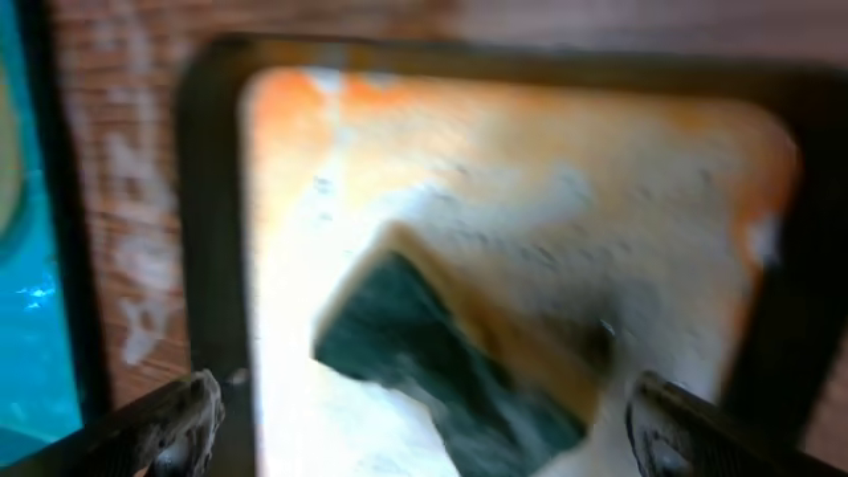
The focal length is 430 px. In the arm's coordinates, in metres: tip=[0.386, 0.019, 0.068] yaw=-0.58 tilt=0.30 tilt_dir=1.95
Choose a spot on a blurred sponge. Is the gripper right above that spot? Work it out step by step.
Blurred sponge: at (451, 358)
Where the gripper would land: (464, 290)
Offset right in the image ≈ -0.003 m
Offset up in the image ≈ -0.022 m
Image right, in the arm's axes = (cos(yaw), sin(yaw)) = (cos(-0.58), sin(-0.58)) = (0.836, -0.548)
Image up, in the arm's axes = (-sin(yaw), cos(yaw)) = (0.548, 0.836)
Move = offset right × image right + offset up × image up = -0.003 × (0.836, -0.548) + (-0.022) × (0.548, 0.836) = (-0.015, -0.017) m
Target = tip + move = (0.386, 0.019) + (-0.015, -0.017) = (0.371, 0.002) m
Length of the move = √((-0.015)² + (-0.017)²) = 0.023 m
Lined up (within 0.02 m)? 0.023 ≥ 0.02, so no
